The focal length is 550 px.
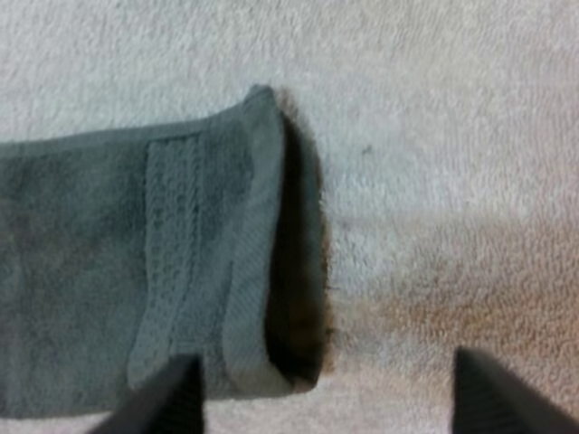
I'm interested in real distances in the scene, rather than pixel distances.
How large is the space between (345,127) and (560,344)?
0.422 feet

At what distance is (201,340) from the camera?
25.3 cm

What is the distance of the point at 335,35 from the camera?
257 millimetres

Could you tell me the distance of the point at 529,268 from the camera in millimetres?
228

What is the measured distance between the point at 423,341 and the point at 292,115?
12.0cm

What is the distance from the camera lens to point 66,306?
20.7 cm

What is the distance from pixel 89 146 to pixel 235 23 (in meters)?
0.098

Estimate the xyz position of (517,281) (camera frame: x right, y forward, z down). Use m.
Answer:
(0.091, 0.230, 0.023)

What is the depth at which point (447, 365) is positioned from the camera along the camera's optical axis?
0.237 meters

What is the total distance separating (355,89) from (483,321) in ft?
0.383

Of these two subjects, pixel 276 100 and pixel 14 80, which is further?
pixel 14 80

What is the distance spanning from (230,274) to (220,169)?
2.00 inches

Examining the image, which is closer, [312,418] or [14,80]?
[312,418]

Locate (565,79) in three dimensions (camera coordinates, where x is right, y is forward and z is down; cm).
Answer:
(11.0, 22.7, -6.0)

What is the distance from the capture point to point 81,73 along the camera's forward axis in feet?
0.980

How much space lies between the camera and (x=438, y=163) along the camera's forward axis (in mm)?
241

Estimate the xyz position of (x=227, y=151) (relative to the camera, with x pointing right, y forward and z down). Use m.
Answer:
(-0.033, 0.263, -0.035)

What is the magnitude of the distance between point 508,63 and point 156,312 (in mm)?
175

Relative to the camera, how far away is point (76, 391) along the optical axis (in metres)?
0.206

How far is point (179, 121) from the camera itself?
11.02 inches

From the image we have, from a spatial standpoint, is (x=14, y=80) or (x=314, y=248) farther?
(x=14, y=80)
